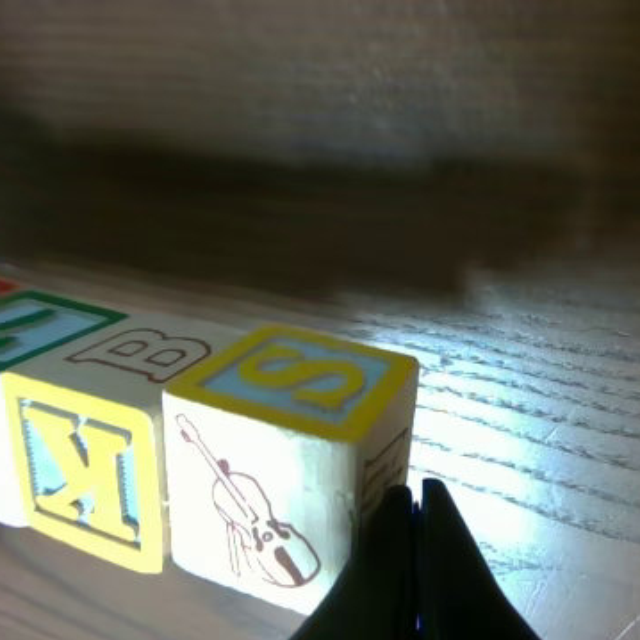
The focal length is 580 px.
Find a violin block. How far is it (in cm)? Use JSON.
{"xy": [287, 412], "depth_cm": 8.1}
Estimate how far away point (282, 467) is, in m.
0.079
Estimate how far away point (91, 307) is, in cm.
11.6
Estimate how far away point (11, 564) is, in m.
0.213
